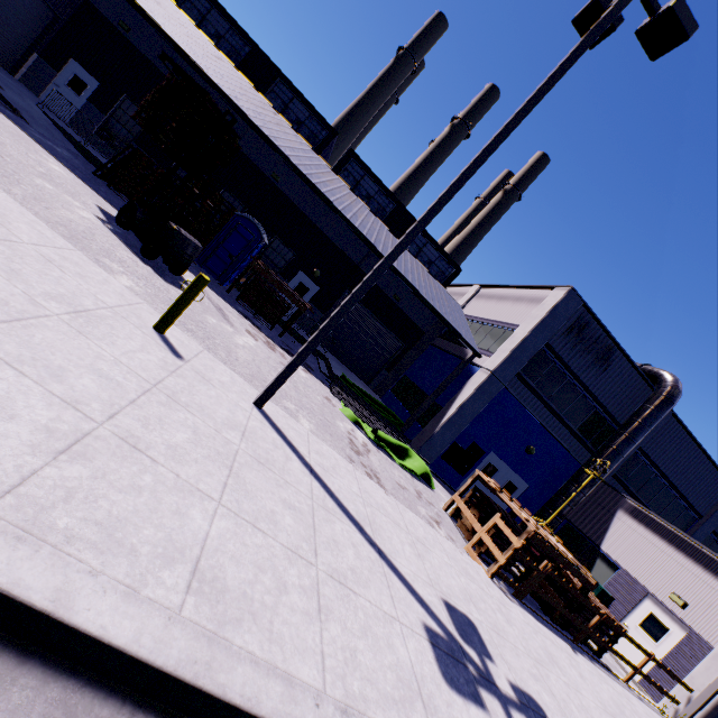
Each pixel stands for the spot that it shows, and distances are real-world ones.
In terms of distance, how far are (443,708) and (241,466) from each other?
3271 mm

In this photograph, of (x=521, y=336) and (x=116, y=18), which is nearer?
(x=521, y=336)

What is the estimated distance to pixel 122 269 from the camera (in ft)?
24.7

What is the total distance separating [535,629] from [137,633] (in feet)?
30.0

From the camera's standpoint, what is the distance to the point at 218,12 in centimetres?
2019

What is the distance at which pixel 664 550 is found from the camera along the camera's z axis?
45.5 feet

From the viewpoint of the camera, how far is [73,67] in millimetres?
17219

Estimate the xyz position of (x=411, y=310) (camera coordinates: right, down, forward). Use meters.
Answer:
(3.25, -3.04, 22.34)

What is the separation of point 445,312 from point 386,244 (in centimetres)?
444

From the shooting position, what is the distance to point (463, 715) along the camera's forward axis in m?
3.73

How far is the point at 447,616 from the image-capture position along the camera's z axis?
5.30 meters

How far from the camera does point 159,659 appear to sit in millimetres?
2061

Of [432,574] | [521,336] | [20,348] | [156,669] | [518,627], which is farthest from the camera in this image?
[521,336]

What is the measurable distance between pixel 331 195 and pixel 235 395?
1201 centimetres

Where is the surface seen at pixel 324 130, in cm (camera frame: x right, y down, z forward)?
(-213, -1419, 2231)

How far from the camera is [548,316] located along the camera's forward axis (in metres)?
15.6

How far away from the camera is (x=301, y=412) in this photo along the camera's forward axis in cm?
879

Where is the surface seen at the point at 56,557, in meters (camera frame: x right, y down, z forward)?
(-1.76, 1.15, 2.09)

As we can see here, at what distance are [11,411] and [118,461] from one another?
82cm

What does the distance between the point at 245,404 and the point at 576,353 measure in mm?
15832

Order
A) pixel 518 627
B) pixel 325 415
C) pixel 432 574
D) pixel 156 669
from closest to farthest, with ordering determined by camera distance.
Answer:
pixel 156 669 → pixel 432 574 → pixel 518 627 → pixel 325 415

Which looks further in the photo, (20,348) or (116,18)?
(116,18)

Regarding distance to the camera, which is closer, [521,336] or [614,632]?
[614,632]
